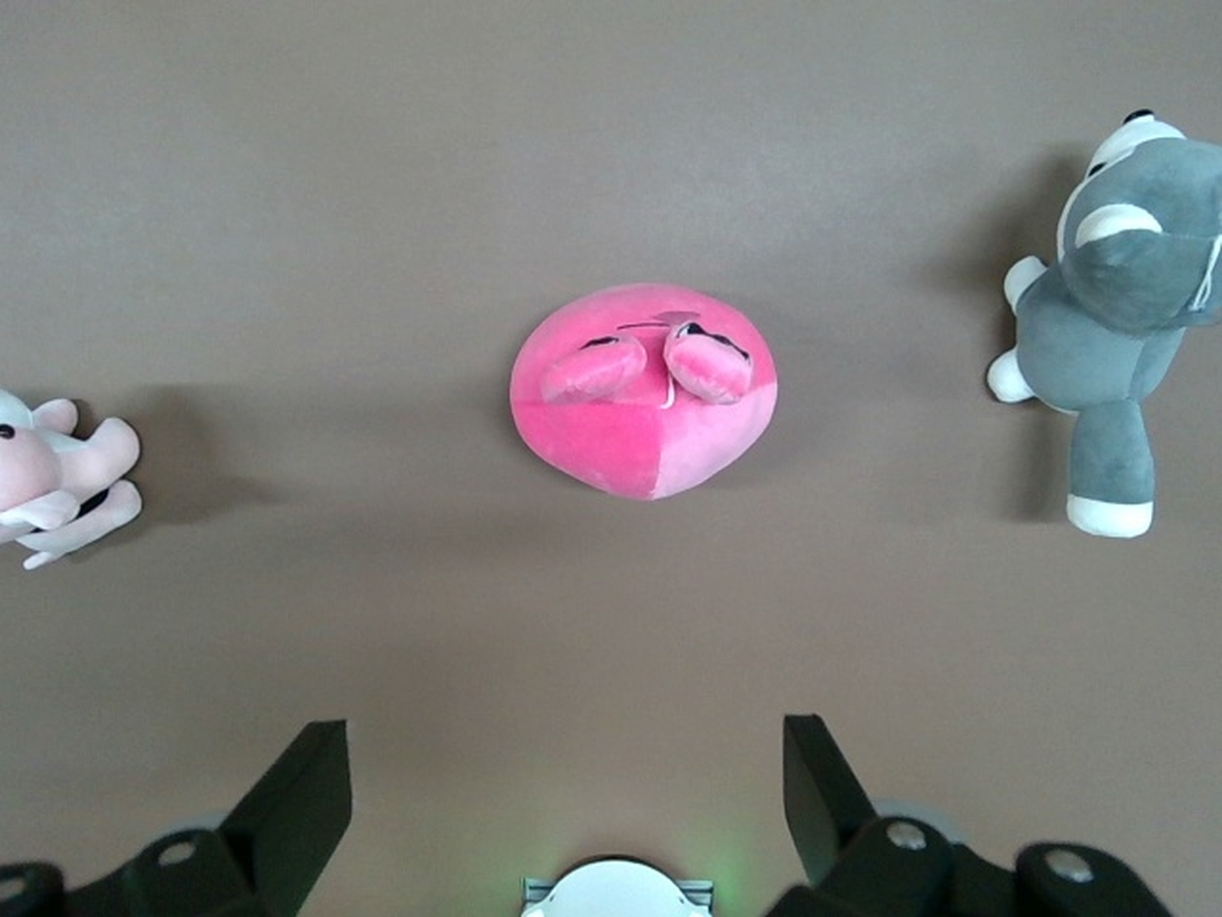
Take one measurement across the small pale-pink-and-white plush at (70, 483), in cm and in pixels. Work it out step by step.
Real span ~ 12.4 cm
Endpoints: (70, 402), (70, 551)
Span in the image = 551 - 402 = 149 px
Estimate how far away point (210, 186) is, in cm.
57.5
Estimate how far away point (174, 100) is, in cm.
56.2
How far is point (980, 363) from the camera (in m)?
0.587
